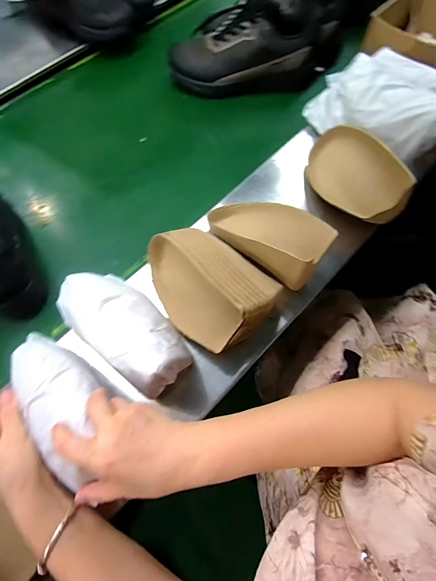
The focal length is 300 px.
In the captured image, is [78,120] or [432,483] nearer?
[432,483]

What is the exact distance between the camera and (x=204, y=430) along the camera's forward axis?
288 mm

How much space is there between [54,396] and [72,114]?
76.3 centimetres

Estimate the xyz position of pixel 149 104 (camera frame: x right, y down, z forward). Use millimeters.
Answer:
(-200, -545, 871)

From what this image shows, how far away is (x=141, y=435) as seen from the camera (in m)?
0.28

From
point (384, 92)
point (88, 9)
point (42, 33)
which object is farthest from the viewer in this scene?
point (42, 33)

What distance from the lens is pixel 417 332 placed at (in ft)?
2.06

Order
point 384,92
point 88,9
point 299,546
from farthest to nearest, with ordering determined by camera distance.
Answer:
point 88,9
point 384,92
point 299,546

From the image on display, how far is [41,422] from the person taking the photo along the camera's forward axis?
0.33 m

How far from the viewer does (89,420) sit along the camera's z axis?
299 mm

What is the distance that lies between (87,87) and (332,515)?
1.00m

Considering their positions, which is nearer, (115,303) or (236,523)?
(115,303)

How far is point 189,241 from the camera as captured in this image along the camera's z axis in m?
0.41

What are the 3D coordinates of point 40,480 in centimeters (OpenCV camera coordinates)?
(-18.9, 20.2, 31.8)

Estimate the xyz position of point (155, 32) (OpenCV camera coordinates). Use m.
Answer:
(-0.166, -0.682, 0.786)

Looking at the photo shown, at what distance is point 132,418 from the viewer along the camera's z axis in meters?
0.29

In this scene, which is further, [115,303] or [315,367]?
[315,367]

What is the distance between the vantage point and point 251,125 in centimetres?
81.4

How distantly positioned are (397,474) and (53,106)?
37.94 inches

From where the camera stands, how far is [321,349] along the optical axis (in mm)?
581

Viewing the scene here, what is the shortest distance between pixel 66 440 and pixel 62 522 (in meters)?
0.10

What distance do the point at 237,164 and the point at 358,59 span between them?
37.5cm

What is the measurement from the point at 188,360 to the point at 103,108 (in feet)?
2.57
